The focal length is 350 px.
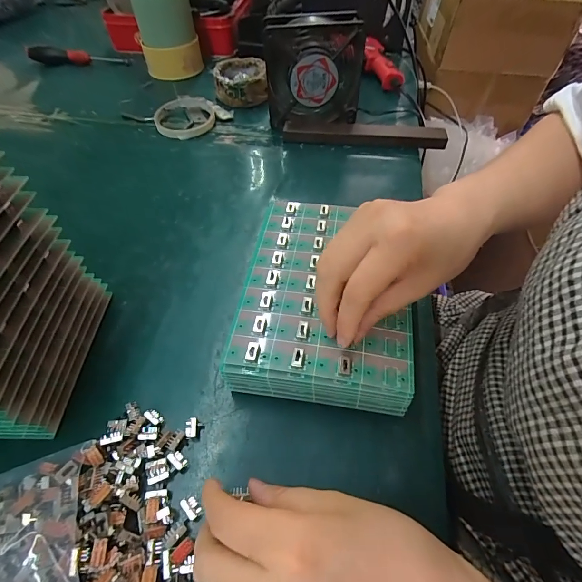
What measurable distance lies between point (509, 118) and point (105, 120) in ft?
3.026

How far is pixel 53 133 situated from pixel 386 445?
0.565 metres

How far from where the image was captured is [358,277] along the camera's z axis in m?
0.198

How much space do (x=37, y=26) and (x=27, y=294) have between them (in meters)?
0.919

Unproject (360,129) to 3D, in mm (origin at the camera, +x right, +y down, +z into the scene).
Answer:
(90, -208, 445)

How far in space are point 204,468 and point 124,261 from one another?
212mm

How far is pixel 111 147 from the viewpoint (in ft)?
1.500

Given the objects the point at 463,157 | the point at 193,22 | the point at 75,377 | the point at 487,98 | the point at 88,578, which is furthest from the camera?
the point at 487,98

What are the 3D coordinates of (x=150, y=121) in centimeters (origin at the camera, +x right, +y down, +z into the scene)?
(-20.1, -24.2, 49.4)

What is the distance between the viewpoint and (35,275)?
23.0 cm

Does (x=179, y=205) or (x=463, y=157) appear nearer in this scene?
(x=179, y=205)

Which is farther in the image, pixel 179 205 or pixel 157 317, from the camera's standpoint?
pixel 179 205

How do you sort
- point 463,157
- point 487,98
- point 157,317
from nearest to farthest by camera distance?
point 157,317
point 463,157
point 487,98

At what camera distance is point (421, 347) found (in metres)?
0.277

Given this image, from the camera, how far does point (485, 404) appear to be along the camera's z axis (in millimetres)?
290

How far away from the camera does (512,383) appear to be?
0.207 m

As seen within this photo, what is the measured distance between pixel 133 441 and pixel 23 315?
0.350 feet

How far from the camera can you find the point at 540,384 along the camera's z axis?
177mm

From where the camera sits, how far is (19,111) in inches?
20.27

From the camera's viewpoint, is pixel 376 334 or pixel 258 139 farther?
pixel 258 139

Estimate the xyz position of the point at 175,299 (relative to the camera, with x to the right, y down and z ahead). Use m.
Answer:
(-0.103, 0.008, 0.307)

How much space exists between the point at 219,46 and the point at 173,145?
0.935 ft

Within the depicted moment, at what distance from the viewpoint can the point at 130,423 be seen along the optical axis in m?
0.241
